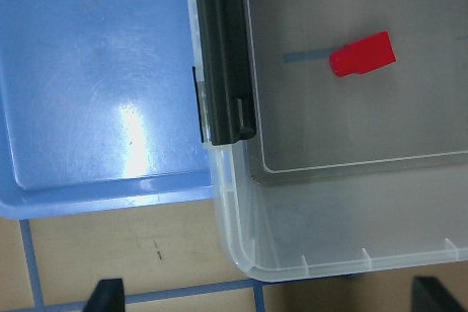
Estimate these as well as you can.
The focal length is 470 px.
> Say whether the red block is left of the gripper.
No.
> Along the approach direction, how far must the gripper still advance to reach the red block? Round it. Tell me briefly.
12 in in the pointing direction.
> wrist view, how much up or down to line the jaws with the red block? Round it. Tell me briefly.
I'd say 3 in up.
> What planar move lines the claw up with the blue tray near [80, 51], no forward motion? Round it. Tell me briefly.
Shift it 7 in left and 3 in up.
> How far from the camera would you say the blue tray is? Round it. Tell me briefly.
Somewhere near 19 in.
